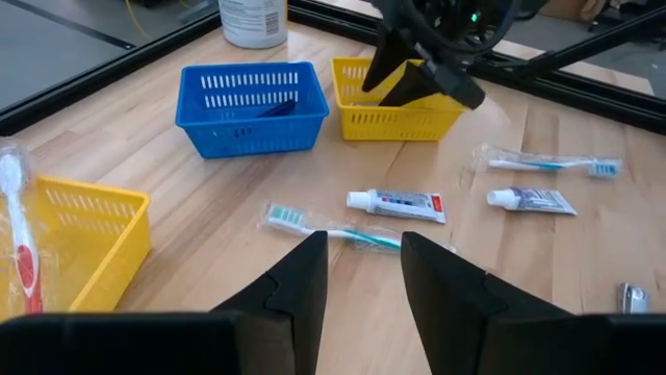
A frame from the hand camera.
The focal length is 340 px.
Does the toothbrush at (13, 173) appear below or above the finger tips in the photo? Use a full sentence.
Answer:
In the photo, the toothbrush at (13, 173) is above the finger tips.
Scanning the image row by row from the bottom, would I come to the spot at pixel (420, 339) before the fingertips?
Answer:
Yes.
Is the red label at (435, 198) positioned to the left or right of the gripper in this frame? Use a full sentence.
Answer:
To center on the red label at (435, 198), the arm must translate right.
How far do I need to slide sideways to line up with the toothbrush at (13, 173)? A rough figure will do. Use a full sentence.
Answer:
Laterally, the toothbrush at (13, 173) lies away from the gripper tips by 25 cm to the left.
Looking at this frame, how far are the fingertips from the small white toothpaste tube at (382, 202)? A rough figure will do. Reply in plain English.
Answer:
Straight-line range from the fingertips to the small white toothpaste tube at (382, 202): 22 cm.
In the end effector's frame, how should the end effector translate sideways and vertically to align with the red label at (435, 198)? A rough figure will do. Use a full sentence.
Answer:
Aligning the claw with the red label at (435, 198) in the gripper's own frame takes 9 cm to the right and 7 cm down.
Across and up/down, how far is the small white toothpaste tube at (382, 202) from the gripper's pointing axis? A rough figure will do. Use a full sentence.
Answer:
The in-plane displacement from the gripper axis to the small white toothpaste tube at (382, 202) amounts to 3 cm to the right and 7 cm down.
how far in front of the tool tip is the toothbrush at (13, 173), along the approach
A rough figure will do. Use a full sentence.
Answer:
The forward offset of the toothbrush at (13, 173) from the gripper's fingertips along the gripper's pointing direction is 14 cm.
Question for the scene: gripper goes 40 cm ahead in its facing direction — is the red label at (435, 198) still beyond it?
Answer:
No
